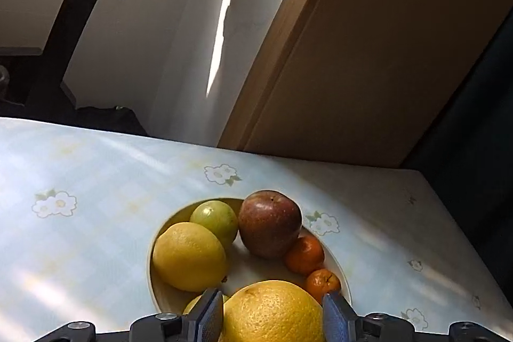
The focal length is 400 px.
The large yellow citrus at pixel (187, 259) is approximately 0.060 m in width.
Measured from the camera, the fruit bowl is 0.376 m away.
Ranking the large yellow citrus at pixel (187, 259) and the green apple at pixel (214, 215) by depth, the farther comes out as the green apple.
